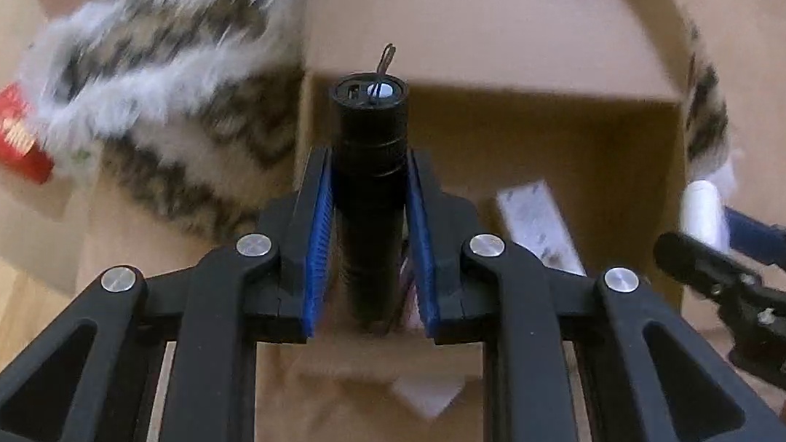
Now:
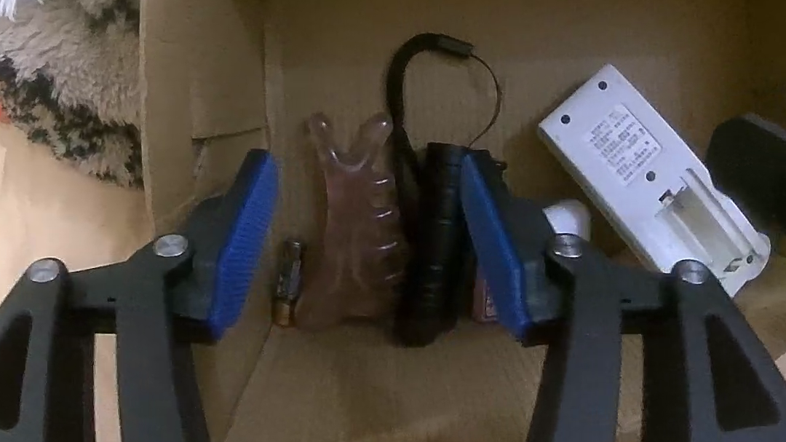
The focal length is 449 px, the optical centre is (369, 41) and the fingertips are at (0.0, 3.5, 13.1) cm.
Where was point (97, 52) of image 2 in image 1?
[219, 157]
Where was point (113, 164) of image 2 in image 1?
[203, 222]
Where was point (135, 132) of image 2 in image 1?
[223, 206]
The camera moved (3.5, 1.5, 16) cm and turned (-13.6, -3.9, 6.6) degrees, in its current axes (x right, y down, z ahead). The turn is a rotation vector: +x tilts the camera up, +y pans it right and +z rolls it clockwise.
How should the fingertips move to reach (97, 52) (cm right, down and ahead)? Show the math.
Same point in image 1: (219, 157)
Lens distortion: too large to triangulate
Depth: about 16.6 cm
Right of the camera: about -11.6 cm
Down from the camera: about 0.5 cm
Offset = (right, down, depth) - fingertips = (-11.6, 0.5, 16.6) - (0.0, 3.5, 13.1) = (-11.6, -3.0, 3.5) cm
If I closed now, would that point be between the fingertips? no
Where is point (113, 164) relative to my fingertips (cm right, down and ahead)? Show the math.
Same point in image 1: (203, 222)
Lens distortion: too large to triangulate
Depth: about 19.9 cm
Right of the camera: about -13.2 cm
Down from the camera: about 6.4 cm
Offset = (right, down, depth) - fingertips = (-13.2, 6.4, 19.9) - (0.0, 3.5, 13.1) = (-13.2, 2.9, 6.8) cm
If I closed now, would that point be between the fingertips? no
